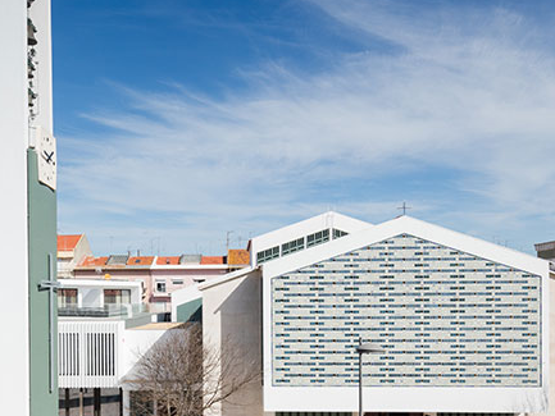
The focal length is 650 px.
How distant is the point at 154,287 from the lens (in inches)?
2904

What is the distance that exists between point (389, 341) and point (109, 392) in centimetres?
1604

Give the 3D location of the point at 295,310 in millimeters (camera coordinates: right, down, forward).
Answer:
(745, 4715, 29908)

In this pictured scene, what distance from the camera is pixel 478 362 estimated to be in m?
30.4

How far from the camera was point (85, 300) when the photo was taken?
136 ft

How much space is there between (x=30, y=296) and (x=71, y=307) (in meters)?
17.1

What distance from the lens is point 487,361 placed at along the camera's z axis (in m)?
30.5

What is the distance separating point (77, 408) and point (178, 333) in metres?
8.11

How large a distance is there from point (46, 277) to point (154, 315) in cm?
2309

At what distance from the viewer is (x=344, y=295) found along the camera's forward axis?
98.8ft

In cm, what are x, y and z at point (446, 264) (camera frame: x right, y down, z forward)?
(743, 261, 3075)

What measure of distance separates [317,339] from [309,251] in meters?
4.03

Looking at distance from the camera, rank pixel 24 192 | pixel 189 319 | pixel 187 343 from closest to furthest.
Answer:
pixel 24 192, pixel 187 343, pixel 189 319

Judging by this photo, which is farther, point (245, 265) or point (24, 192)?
point (245, 265)

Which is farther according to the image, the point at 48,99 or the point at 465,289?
the point at 465,289

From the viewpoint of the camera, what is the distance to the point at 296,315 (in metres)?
29.9

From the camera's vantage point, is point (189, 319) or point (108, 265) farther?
point (108, 265)

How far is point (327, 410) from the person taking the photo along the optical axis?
29501 millimetres

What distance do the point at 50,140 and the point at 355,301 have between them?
1551 cm

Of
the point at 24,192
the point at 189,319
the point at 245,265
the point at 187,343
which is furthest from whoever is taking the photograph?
the point at 245,265

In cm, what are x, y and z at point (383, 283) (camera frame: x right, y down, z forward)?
(467, 347, 3033)

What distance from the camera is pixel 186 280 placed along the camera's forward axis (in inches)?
2889

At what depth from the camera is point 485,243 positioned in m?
30.9
